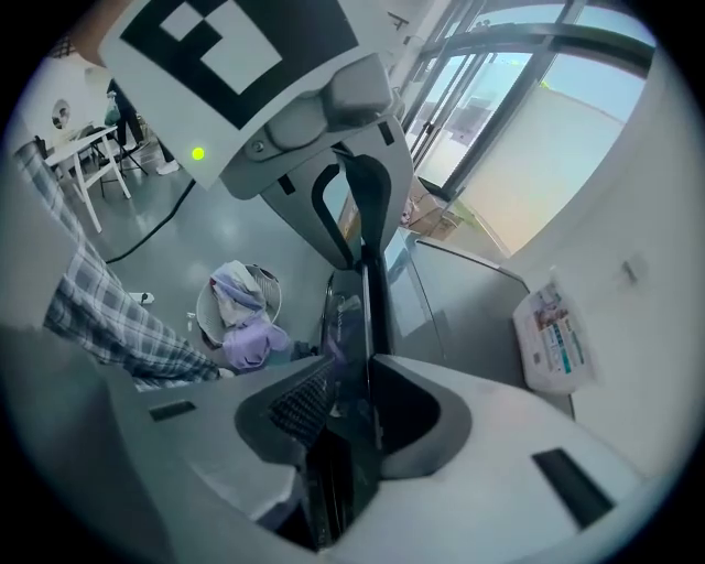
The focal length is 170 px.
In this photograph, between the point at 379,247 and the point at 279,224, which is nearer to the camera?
the point at 379,247

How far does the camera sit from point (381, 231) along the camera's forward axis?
12.9 cm

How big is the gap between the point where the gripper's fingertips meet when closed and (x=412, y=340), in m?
0.053

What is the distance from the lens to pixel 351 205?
1046 mm

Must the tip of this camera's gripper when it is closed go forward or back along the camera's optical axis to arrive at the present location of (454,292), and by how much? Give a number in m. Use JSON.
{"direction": "forward", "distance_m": 0.054}

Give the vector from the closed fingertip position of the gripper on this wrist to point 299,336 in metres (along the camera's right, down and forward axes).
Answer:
(-0.317, 0.285, 0.777)

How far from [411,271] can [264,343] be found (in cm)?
70.2

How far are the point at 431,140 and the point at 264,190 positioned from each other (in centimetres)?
232.7

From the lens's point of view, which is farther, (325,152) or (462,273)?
(462,273)

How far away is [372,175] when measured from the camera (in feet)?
0.354

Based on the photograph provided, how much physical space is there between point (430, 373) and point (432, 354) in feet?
0.207

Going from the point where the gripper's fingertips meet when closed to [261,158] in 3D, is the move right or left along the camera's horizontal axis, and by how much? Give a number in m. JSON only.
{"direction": "left", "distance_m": 0.039}

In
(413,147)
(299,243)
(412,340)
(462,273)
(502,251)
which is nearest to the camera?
(412,340)

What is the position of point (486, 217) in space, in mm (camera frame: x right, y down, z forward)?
(960, -440, 1007)

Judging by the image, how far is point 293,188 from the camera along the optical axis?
3.53 inches

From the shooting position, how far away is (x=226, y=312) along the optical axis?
26.63 inches

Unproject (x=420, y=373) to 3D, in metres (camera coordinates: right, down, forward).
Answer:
(0.029, 0.045, 0.068)

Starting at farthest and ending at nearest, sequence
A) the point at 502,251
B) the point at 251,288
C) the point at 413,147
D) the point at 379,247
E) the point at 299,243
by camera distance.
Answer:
the point at 413,147 → the point at 299,243 → the point at 502,251 → the point at 251,288 → the point at 379,247

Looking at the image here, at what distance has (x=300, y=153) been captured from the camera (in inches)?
2.88

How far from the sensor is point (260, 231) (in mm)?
1186

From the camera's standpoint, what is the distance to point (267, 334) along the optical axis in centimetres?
61.8

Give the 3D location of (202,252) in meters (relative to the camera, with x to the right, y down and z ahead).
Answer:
(-1.089, -0.171, 0.919)

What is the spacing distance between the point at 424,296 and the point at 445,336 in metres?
0.040

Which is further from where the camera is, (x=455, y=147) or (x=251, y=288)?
(x=455, y=147)

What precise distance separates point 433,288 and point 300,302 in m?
0.962

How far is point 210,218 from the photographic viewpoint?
1080 millimetres

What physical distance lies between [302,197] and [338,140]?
3.9 centimetres
